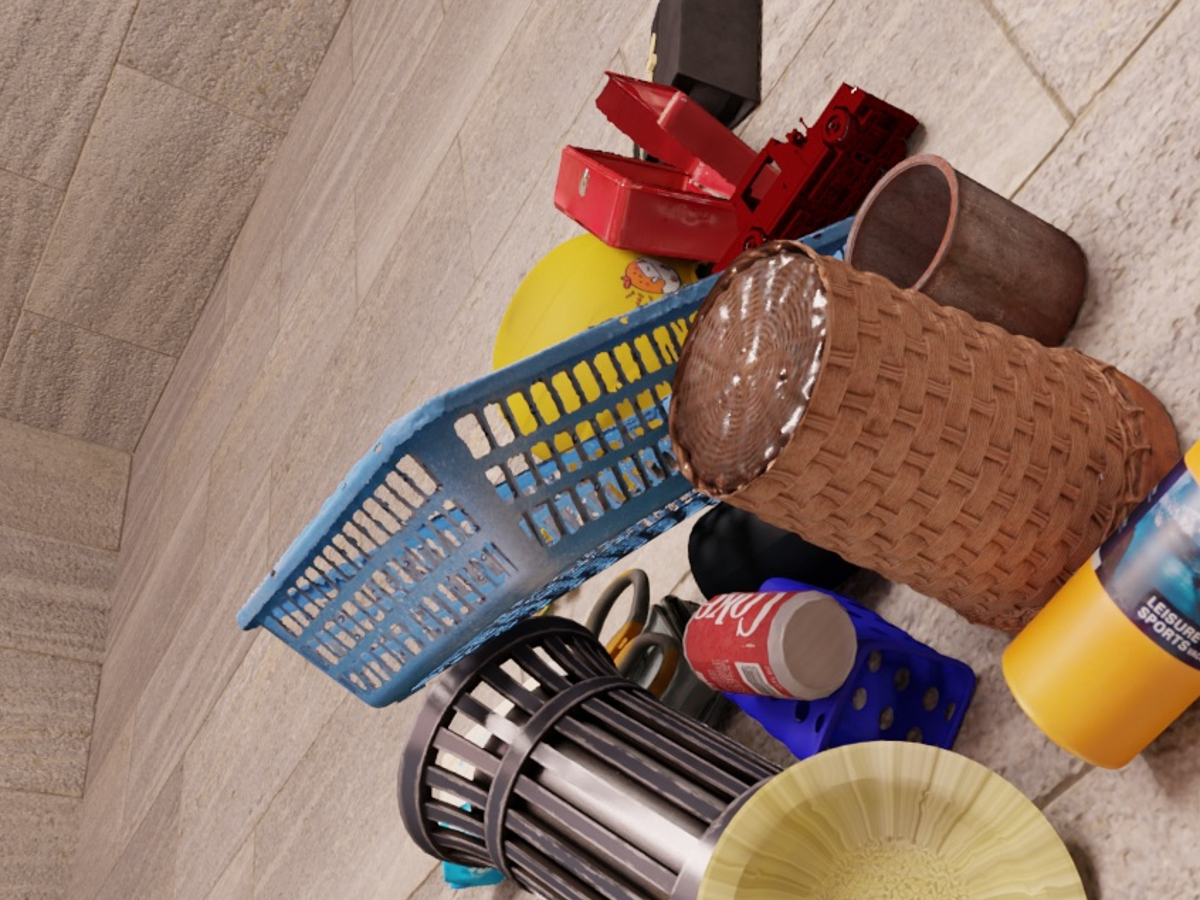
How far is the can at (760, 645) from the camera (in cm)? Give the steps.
Endpoints: (683, 645), (857, 645)
Actual size ~ 9.0 cm
Apparent size = 857 - 683 = 174 px
Focal length ~ 1300 px
Depth = focal length * actual size / apparent size = 1300 * 9.0 / 174 = 67.2 cm
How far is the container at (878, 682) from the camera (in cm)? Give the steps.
Endpoints: (727, 696), (976, 677)
Actual size ~ 14.0 cm
Apparent size = sqrt((976 - 727)**2 + (696 - 677)**2) = 250 px
Depth = focal length * actual size / apparent size = 1300 * 14.0 / 250 = 72.8 cm
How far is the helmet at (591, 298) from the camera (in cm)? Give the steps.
Endpoints: (606, 246), (537, 462)
Actual size ~ 18.6 cm
Apparent size = sqrt((606 - 537)**2 + (462 - 246)**2) = 227 px
Depth = focal length * actual size / apparent size = 1300 * 18.6 / 227 = 106.5 cm
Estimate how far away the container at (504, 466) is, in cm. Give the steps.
Endpoints: (238, 623), (684, 337)
Actual size ~ 29.8 cm
Apparent size = sqrt((684 - 238)**2 + (623 - 337)**2) = 530 px
Depth = focal length * actual size / apparent size = 1300 * 29.8 / 530 = 73.1 cm
